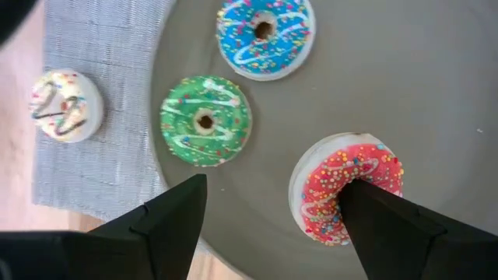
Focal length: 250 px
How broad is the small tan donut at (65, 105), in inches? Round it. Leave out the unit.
2
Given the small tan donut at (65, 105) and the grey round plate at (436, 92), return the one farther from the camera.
small tan donut
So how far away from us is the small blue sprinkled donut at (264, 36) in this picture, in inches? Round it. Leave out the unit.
5
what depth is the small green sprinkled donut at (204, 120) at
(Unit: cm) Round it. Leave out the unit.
13
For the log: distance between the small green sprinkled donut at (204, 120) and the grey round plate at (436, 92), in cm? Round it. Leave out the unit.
12
